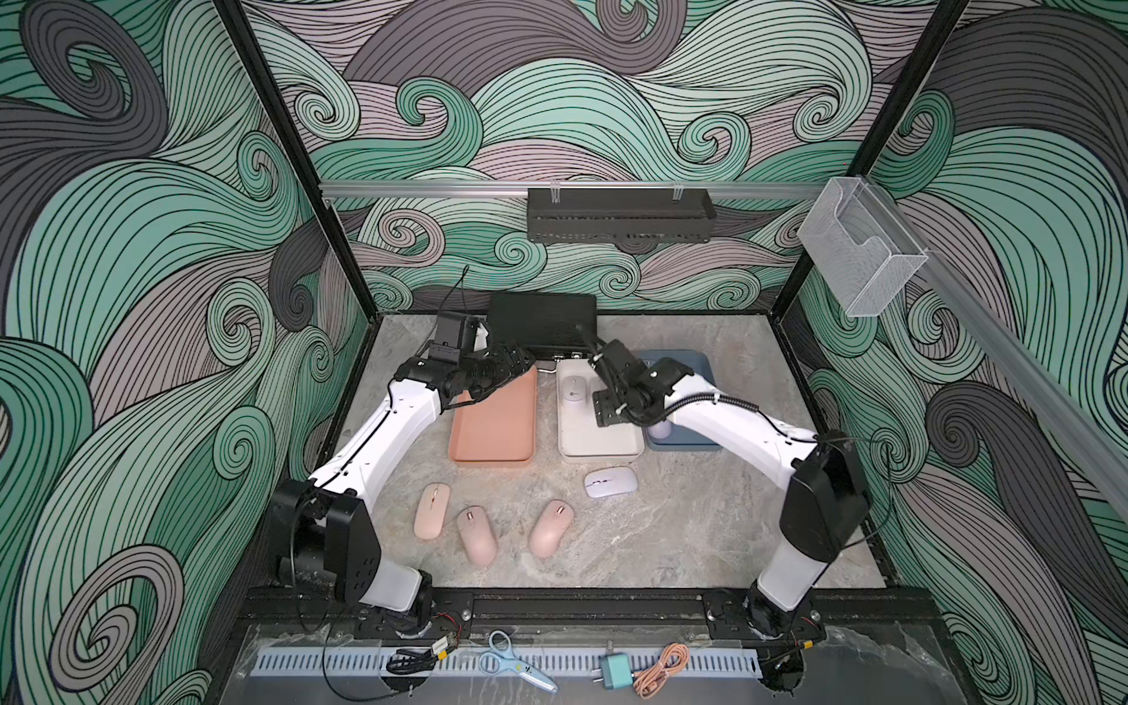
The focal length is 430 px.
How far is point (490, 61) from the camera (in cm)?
80.0
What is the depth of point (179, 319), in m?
0.641
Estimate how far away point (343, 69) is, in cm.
80.4
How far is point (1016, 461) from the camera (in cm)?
63.2
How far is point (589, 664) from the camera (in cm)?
70.6
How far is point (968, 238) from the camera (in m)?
0.702
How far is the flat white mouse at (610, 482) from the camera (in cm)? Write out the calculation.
Actual size: about 11.5 cm
Edges: (584, 482), (637, 482)
Size in the image = 637 - 584 = 53 px
Depth = focal length * actual size / size in the image = 430 * 11.5 / 53 = 93.3 cm
